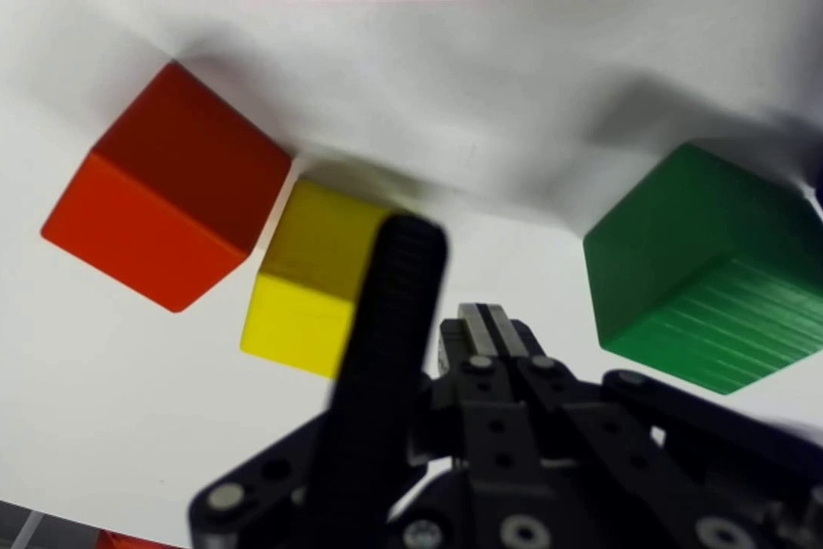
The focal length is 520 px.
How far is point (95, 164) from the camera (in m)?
0.140
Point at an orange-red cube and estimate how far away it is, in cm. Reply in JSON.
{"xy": [161, 210], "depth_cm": 14.9}
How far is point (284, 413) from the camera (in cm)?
35.3
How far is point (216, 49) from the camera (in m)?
0.163
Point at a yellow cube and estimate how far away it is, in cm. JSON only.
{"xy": [321, 246], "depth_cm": 17.7}
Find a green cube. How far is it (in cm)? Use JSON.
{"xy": [727, 290], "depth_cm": 13.5}
